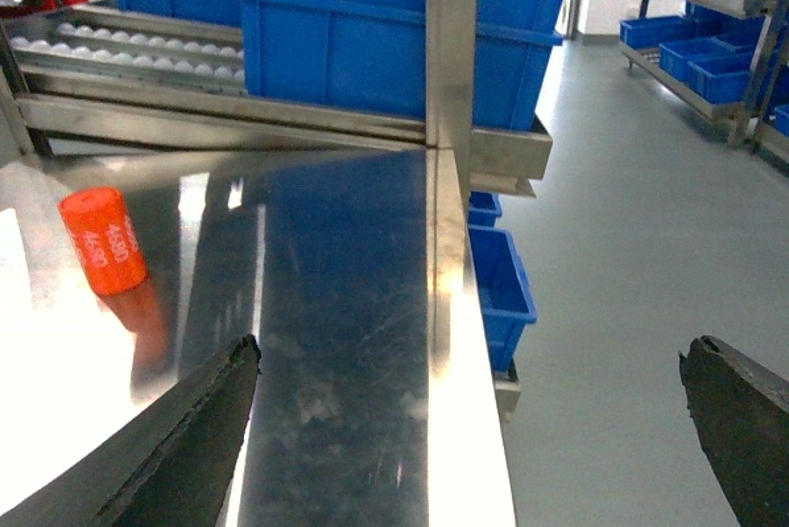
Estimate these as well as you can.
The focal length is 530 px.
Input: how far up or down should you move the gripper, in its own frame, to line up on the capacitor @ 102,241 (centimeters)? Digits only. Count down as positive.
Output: +15.4
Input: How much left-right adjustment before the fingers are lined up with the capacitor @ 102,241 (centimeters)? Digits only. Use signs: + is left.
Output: +27.6
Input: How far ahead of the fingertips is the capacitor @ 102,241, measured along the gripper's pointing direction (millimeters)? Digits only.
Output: 293
